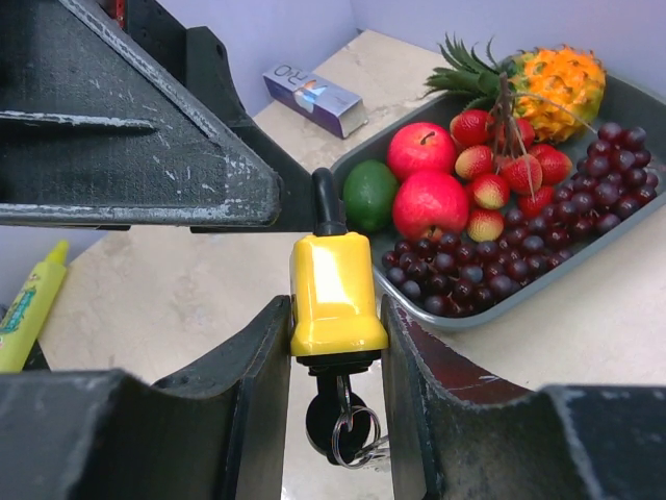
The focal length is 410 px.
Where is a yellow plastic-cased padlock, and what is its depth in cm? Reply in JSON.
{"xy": [336, 320], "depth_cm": 11.3}
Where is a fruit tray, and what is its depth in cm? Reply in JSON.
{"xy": [628, 106], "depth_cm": 44.1}
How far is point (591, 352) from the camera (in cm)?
36.6
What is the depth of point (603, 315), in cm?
38.0
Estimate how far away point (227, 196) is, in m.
0.095
